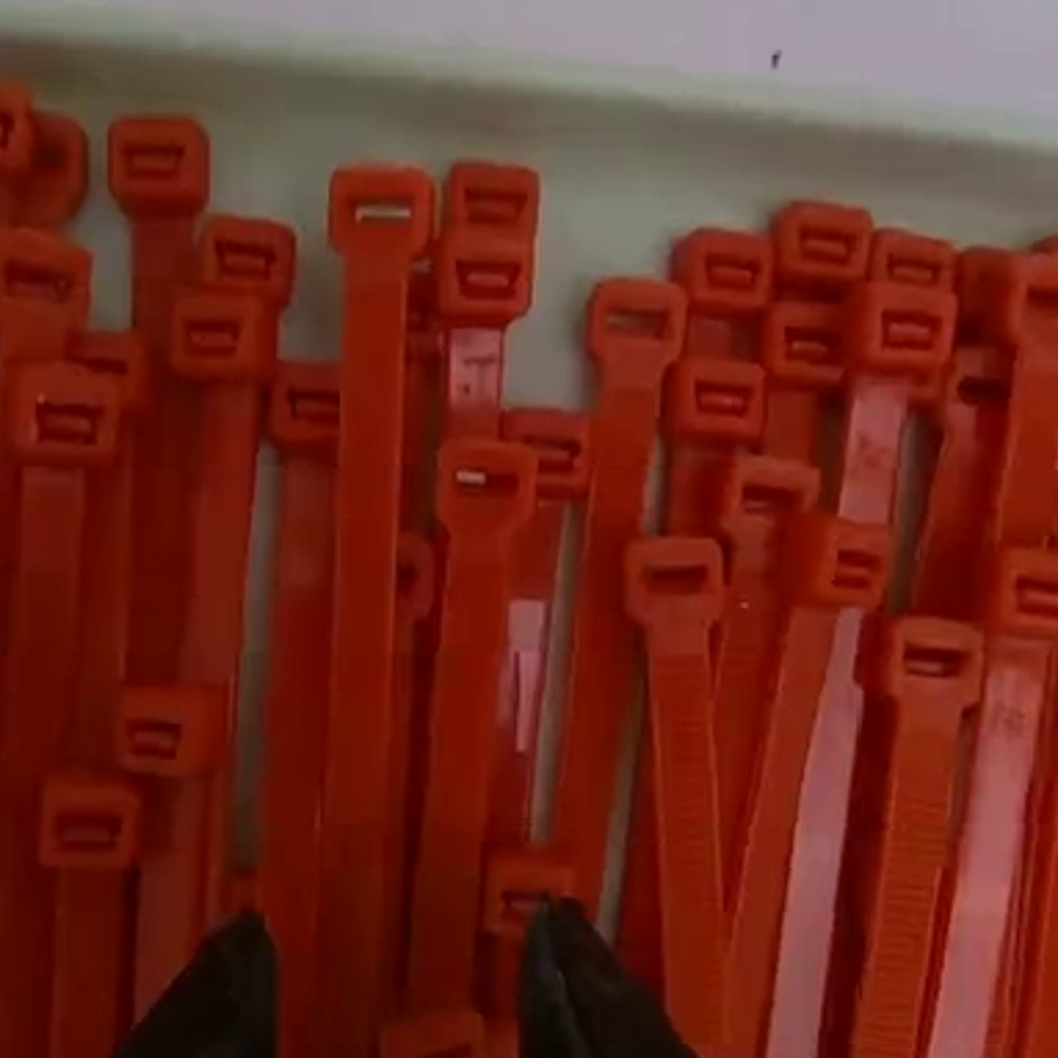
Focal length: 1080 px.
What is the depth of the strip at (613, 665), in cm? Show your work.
Physical size ≈ 6.2 cm
Endpoints: (598, 902), (638, 279)
Size in pixels = √((638 − 598)² + (902 − 279)²) = 624 px
Distance = focal length × physical size ÷ size in pixels = 1080 × 6.2 ÷ 624 = 10.7 cm
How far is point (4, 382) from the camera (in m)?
0.10
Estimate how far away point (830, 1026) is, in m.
0.11
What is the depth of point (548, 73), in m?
0.11
